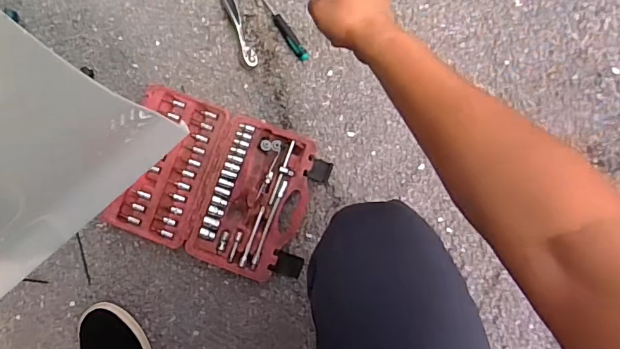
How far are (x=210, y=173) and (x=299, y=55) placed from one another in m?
0.249

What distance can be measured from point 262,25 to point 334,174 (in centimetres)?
28.3

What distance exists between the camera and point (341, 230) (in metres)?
0.584

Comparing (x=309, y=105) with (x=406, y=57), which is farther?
(x=309, y=105)

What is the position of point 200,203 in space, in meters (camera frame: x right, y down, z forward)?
(-0.185, 0.049, 0.774)

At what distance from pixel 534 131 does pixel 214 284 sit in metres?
0.581

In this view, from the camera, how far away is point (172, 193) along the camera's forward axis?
2.542 feet

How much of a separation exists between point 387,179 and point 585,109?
1.115 feet

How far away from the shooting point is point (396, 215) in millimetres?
583

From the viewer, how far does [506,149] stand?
366 millimetres

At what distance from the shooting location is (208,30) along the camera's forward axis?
2.676 feet

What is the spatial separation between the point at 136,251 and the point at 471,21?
686mm

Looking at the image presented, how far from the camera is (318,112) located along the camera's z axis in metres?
0.823

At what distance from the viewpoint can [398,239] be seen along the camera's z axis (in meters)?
0.579

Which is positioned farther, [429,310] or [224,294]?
[224,294]

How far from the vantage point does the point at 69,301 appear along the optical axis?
2.523ft

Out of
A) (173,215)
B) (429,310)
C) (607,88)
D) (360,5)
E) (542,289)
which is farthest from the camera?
(607,88)

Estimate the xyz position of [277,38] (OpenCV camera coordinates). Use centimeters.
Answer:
(-6.0, -23.2, 82.4)

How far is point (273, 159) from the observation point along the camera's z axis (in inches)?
31.44

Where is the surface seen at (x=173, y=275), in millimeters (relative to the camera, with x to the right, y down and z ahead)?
(-236, 175, 789)

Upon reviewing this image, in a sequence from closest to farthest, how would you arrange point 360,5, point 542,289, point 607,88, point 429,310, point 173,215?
point 542,289 < point 360,5 < point 429,310 < point 173,215 < point 607,88

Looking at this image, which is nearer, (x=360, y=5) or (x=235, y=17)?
(x=360, y=5)

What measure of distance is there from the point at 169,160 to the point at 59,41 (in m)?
0.296
